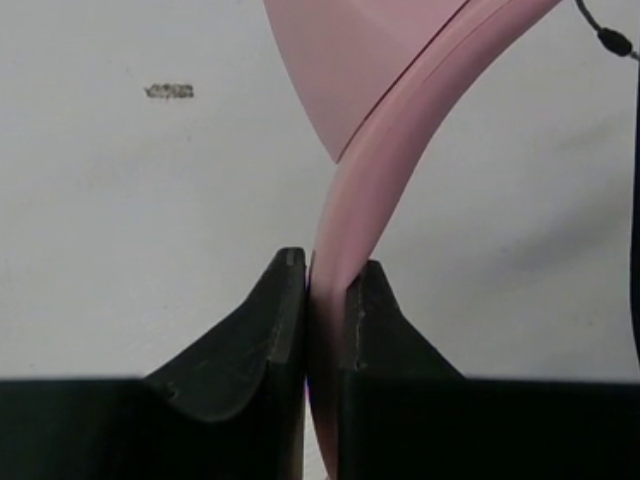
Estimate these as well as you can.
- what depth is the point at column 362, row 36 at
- The point at column 362, row 36 sits 11.9 cm from the camera.
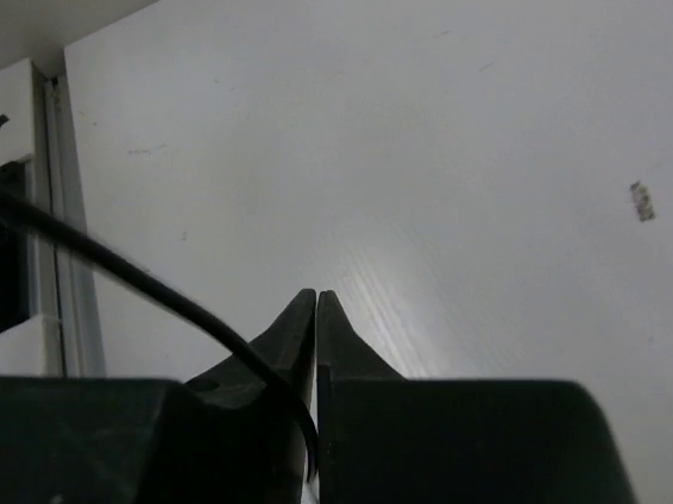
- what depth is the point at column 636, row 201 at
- The point at column 636, row 201 sits 31.0 cm from the camera.
